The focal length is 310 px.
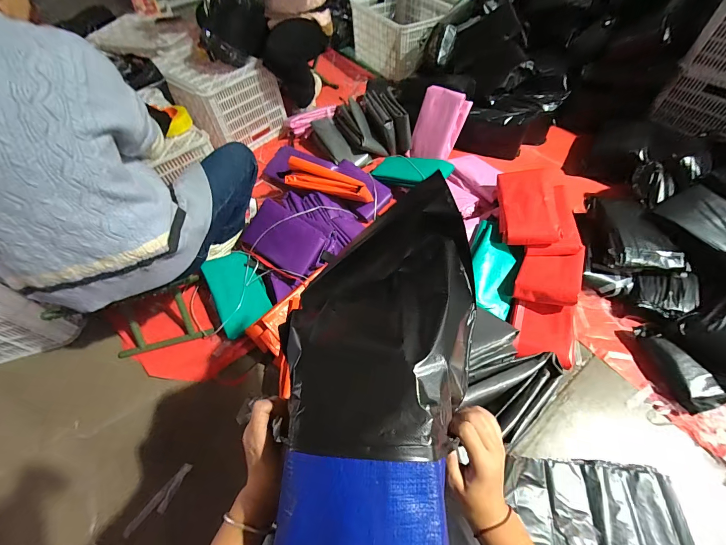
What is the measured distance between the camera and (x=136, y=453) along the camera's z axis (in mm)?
830

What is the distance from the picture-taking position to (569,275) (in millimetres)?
943

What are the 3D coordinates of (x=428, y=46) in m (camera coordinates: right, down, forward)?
(0.299, -1.030, 1.405)

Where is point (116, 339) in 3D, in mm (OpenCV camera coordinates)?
(-815, 222, 1021)

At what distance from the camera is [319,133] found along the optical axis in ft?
4.85

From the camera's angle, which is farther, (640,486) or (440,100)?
(440,100)

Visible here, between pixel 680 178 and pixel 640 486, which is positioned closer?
pixel 640 486

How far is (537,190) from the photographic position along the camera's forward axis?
103.8 cm

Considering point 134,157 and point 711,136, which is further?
point 711,136

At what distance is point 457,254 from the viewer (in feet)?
1.41

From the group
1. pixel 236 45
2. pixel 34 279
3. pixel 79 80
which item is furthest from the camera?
pixel 236 45

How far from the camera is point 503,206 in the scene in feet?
3.50

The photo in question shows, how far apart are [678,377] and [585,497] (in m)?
0.41

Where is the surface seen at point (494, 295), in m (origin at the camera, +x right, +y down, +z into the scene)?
(0.427, 0.073, 1.003)

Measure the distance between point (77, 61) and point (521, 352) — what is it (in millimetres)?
1149

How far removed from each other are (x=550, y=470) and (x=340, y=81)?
7.098ft

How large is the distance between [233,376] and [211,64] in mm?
1438

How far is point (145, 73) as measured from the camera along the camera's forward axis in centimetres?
133.7

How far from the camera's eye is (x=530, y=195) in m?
1.03

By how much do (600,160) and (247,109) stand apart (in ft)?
5.49

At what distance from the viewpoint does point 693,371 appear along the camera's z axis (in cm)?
81.8

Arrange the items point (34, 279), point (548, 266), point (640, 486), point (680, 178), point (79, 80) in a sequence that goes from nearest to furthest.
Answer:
point (79, 80), point (34, 279), point (640, 486), point (548, 266), point (680, 178)

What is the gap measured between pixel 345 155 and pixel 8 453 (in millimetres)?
1689
